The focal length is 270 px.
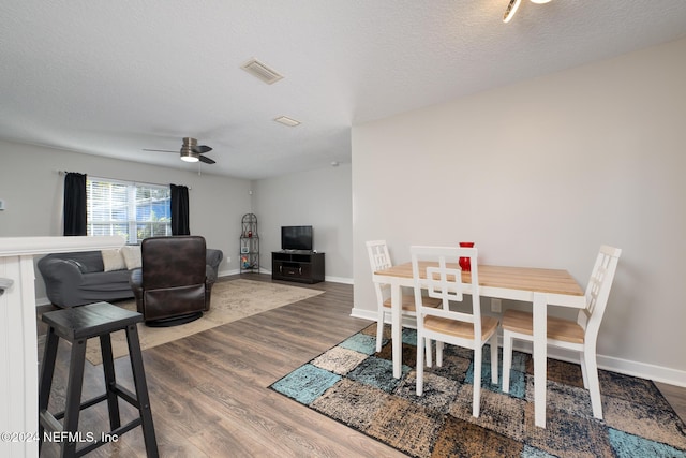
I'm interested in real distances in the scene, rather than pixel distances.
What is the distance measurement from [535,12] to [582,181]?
4.32 ft

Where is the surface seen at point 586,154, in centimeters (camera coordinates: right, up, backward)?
(196, 59, -214)

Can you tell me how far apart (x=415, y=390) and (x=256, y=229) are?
598 cm

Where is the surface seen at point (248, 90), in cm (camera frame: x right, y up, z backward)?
(-88, 129, -249)

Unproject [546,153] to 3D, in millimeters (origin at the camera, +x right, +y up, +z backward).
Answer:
(1737, 642, -2287)

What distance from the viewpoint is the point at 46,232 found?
4066 millimetres

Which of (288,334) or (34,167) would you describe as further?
(34,167)

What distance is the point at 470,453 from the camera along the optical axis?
51.7 inches

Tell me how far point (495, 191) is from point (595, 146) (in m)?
0.75

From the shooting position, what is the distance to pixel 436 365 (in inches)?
84.0

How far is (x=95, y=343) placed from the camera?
264cm

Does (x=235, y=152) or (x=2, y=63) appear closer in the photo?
(x=2, y=63)

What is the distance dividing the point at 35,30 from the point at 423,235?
3.34 meters

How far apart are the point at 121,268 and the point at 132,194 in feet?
5.12

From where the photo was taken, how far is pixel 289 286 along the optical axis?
504 centimetres

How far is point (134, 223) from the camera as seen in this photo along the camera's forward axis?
200 inches

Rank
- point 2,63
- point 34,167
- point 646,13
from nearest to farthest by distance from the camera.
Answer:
1. point 646,13
2. point 2,63
3. point 34,167

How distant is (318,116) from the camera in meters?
3.09

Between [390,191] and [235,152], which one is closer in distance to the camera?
[390,191]

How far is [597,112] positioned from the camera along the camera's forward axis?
2.12 metres

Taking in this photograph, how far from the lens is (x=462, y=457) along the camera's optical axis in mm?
1289

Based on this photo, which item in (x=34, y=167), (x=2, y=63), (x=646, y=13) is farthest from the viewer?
(x=34, y=167)

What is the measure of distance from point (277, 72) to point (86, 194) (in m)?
4.23
